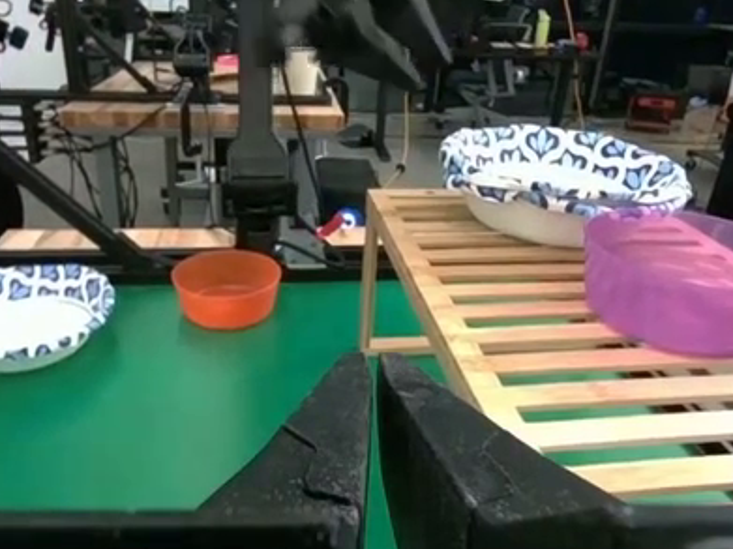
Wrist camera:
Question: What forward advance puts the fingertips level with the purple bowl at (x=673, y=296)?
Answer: around 19 centimetres

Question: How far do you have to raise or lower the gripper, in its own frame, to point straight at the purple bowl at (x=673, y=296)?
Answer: down: 6 centimetres

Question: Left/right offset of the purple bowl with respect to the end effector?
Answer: right: 16 centimetres

